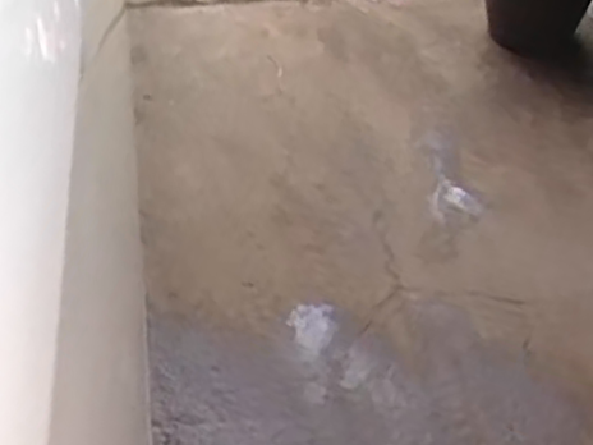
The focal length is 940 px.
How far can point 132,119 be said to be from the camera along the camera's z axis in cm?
195.4

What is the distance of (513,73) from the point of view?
2166 millimetres

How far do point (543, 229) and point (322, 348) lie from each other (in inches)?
20.01

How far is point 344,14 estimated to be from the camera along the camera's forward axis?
7.909 ft

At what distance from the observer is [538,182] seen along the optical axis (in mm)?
1914

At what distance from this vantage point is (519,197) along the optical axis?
1892 millimetres

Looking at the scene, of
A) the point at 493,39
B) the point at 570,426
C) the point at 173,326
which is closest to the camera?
the point at 570,426

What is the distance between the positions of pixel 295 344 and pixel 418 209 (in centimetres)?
43.7

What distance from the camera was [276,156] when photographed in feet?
6.756

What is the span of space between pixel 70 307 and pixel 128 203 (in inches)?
12.54

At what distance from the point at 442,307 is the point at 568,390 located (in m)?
0.269

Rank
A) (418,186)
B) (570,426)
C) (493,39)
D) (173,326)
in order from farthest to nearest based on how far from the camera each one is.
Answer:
(493,39) → (418,186) → (173,326) → (570,426)

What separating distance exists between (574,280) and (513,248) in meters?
0.136

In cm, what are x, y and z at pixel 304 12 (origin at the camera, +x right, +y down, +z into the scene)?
(2.2, -54.4, 240.8)

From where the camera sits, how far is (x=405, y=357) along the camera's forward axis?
169.6 cm

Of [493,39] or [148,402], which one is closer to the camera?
[148,402]

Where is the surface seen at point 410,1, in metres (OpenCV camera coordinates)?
(0.301, -0.581, 2.440)

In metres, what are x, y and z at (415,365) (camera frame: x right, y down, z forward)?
(0.216, 0.257, 1.688)

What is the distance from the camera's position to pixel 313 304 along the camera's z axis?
176.0cm

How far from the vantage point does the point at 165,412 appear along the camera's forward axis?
1.595 meters

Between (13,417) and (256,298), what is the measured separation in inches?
20.58

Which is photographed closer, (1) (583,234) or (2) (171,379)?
(2) (171,379)

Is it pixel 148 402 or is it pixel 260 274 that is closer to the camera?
pixel 148 402
